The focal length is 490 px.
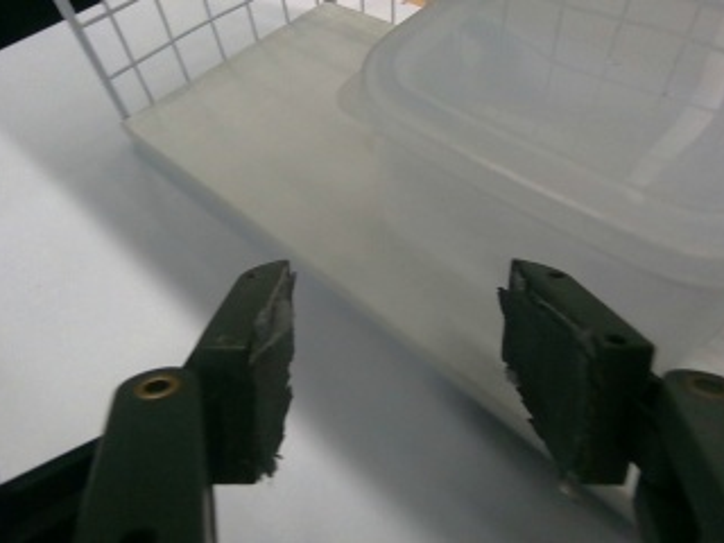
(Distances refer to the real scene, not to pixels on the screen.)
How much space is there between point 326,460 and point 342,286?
2.36 inches

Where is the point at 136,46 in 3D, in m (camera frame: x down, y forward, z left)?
(-0.147, 0.318, 0.147)

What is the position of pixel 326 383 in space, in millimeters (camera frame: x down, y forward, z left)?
(40, 175, 12)

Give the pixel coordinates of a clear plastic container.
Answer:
(605, 136)

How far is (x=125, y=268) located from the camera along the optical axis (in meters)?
0.214

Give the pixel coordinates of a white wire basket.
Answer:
(164,46)

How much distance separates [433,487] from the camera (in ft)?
0.500

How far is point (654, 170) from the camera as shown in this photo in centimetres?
20.4

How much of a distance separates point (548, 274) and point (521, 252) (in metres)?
0.093

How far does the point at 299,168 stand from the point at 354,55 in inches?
3.61

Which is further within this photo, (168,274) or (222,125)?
(222,125)

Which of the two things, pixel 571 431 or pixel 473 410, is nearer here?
pixel 571 431

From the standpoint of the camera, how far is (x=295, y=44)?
0.282 m

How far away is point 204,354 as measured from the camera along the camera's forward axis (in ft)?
0.238

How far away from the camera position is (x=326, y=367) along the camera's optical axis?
179mm

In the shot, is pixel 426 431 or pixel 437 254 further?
pixel 437 254

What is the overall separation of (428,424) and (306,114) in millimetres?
158

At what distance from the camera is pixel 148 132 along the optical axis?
245 mm

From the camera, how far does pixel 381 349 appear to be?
18.1 cm
